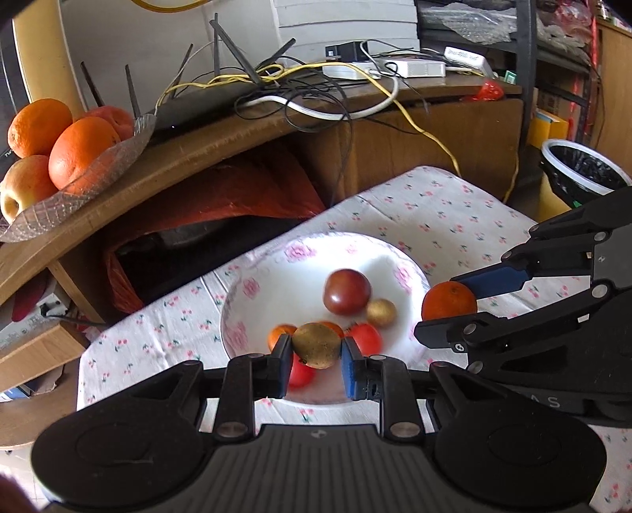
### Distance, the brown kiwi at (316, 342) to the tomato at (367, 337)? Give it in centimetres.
Straight line: 8.5 centimetres.

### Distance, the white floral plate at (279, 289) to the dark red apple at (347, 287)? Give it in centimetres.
Straight line: 7.6 centimetres.

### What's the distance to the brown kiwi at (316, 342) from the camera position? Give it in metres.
It's about 0.138 metres away.

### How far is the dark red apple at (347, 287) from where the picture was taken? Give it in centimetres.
23.6 centimetres or so.

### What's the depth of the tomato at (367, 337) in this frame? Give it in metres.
Close to 0.213 metres.

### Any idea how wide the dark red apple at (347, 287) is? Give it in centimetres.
It measures about 3.9 centimetres.

